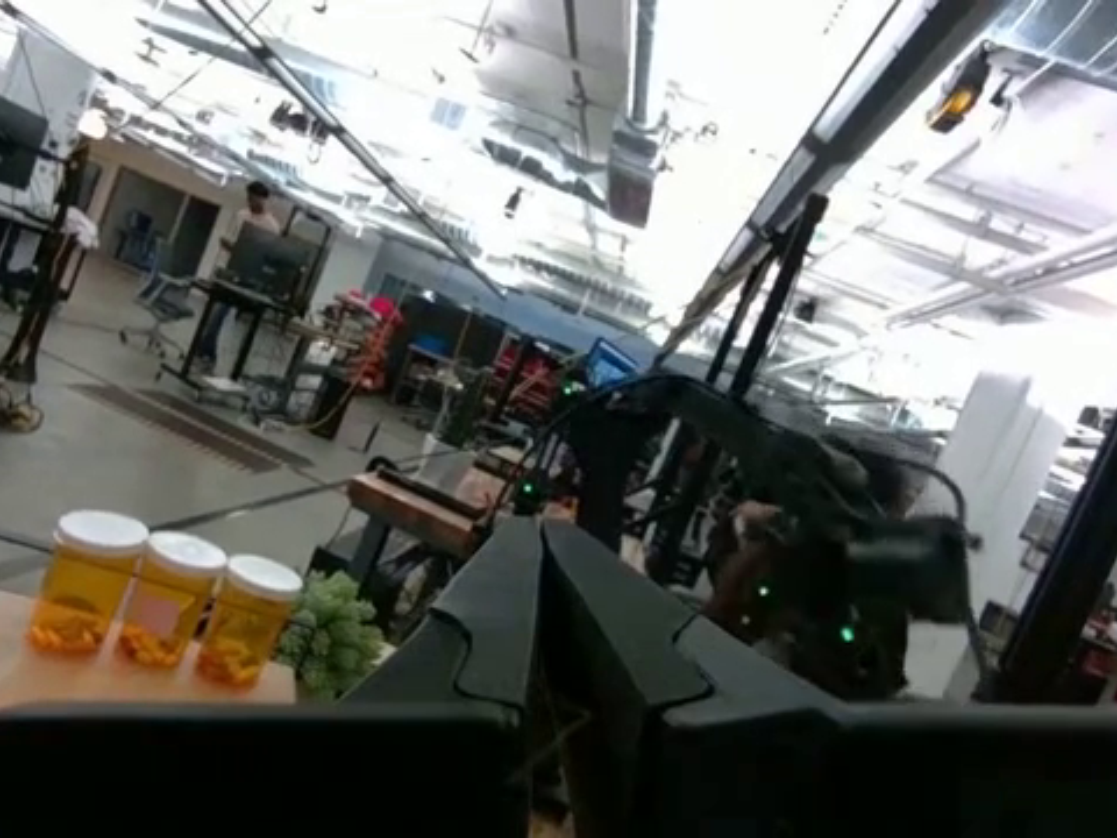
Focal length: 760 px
<question>Which sits closer to the frame's right border: the plant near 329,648 or the pill bottle near 96,536? Answer in JSON.</question>
<answer>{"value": "the plant"}</answer>
<question>Suppose the plant and the pill bottle near 96,536 swapped positions. From the camera's view, which side of the pill bottle near 96,536 would the plant sit on, right or left? Answer in JSON.</question>
<answer>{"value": "left"}</answer>
<question>To touch the plant, would the camera have to travel farther than the pill bottle near 96,536 is from it? Answer in JSON.</question>
<answer>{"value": "yes"}</answer>
<question>Using a camera frame where z increases straight out from the lens, is the z value of the pill bottle near 96,536 larger than that of the plant? Answer in JSON.</question>
<answer>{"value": "no"}</answer>
